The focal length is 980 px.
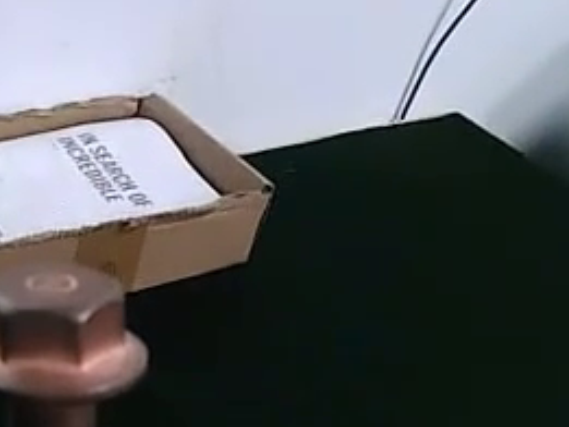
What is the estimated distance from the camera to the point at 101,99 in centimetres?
56.5

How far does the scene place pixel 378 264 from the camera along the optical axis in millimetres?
593

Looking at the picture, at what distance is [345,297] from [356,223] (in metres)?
0.08

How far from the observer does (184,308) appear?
1.670ft

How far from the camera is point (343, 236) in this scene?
24.04 inches

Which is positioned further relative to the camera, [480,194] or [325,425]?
[480,194]

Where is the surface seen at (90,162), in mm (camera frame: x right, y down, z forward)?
(-104, -29, 530)

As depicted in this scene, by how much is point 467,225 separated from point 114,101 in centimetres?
24.2

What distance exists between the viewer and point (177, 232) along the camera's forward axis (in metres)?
0.50

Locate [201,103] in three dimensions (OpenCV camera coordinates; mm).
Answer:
(-51, -68, 622)

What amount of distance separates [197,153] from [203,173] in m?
0.01

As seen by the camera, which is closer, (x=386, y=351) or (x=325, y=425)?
(x=325, y=425)

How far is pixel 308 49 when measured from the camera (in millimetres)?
660

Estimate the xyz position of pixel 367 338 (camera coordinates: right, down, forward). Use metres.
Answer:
(0.044, 0.066, 0.532)

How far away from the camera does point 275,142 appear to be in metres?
0.69

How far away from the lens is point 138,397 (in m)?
0.45

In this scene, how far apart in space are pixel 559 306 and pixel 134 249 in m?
0.27

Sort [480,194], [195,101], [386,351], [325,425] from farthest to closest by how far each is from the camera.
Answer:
[480,194]
[195,101]
[386,351]
[325,425]

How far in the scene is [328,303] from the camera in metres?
0.55

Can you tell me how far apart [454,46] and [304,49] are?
154 millimetres

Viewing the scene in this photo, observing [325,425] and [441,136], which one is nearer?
[325,425]

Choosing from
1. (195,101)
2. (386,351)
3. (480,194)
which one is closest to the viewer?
(386,351)
